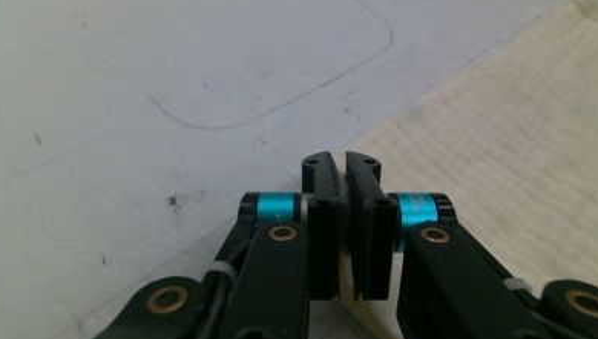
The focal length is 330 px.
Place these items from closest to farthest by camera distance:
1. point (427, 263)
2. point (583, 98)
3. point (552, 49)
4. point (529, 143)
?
point (427, 263), point (529, 143), point (583, 98), point (552, 49)

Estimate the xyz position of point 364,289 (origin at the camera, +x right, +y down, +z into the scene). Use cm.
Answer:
(1.6, 2.9, 8.0)

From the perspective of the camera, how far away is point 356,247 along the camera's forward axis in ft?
0.28

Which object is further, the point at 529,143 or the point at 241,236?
the point at 529,143

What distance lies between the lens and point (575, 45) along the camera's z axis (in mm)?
223

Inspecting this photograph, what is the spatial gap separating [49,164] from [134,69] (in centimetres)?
5.6

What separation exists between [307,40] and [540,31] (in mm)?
173

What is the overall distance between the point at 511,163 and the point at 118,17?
205 mm

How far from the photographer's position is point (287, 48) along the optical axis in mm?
175

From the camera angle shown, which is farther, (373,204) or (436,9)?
(436,9)

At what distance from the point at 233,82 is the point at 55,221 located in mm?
88

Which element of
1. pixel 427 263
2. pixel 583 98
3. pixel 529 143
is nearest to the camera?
pixel 427 263

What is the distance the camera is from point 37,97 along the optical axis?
0.14m

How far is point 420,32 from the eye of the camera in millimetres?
203

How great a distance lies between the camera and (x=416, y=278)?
0.219 ft

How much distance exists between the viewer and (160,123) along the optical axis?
13.6 centimetres

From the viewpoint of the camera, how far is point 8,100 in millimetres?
132

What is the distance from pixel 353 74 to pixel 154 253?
12.4 centimetres

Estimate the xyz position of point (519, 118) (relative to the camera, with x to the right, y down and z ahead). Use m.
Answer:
(0.115, -0.026, 0.170)

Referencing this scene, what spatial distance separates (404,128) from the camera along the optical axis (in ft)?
0.51

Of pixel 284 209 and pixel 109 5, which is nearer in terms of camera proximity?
pixel 284 209

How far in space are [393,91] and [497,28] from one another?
0.379ft

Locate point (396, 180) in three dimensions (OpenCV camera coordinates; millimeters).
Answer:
(40, 4, 135)
